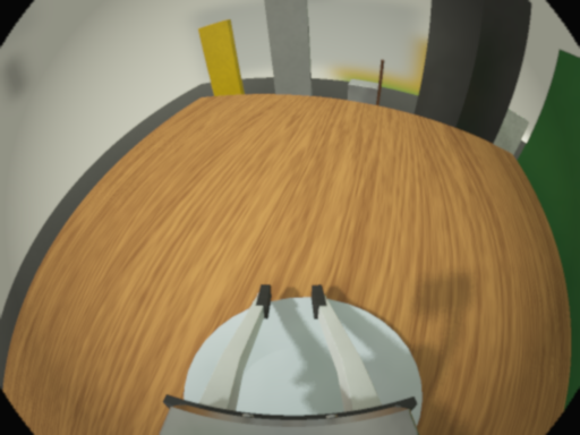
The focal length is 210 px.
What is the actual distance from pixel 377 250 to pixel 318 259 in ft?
0.230

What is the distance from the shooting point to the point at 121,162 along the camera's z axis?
427 millimetres

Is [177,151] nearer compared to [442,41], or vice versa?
[177,151]

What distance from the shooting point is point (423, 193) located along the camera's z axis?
27.4 cm

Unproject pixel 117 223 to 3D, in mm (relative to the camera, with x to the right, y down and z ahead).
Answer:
(-312, 11, 286)

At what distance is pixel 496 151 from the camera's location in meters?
0.352

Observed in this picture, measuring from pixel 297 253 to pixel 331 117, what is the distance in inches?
13.77

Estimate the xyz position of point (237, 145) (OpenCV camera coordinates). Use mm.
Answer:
(-104, -142, 386)

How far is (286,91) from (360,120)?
2.102m

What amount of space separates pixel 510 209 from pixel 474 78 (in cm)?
49.8

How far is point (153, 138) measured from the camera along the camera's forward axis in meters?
0.479

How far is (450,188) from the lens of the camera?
276 mm

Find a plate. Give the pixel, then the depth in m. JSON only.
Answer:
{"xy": [305, 361], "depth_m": 0.156}

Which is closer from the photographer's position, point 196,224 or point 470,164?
point 196,224

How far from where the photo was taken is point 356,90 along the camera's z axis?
1579 millimetres

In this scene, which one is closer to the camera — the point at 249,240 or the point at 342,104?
the point at 249,240

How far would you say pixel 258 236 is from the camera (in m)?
0.250

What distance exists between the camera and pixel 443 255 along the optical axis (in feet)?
0.684
